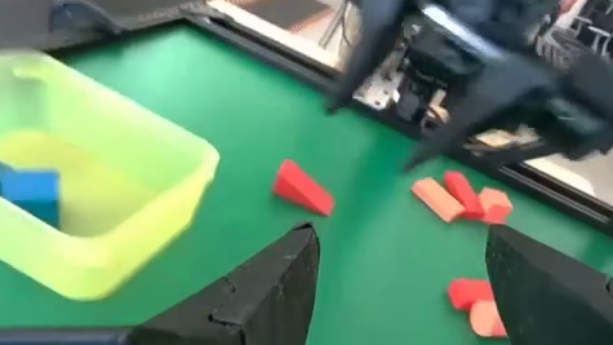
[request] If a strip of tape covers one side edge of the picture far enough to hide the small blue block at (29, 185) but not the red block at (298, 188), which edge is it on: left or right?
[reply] left
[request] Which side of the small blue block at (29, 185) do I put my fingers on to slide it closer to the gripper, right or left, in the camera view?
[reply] left
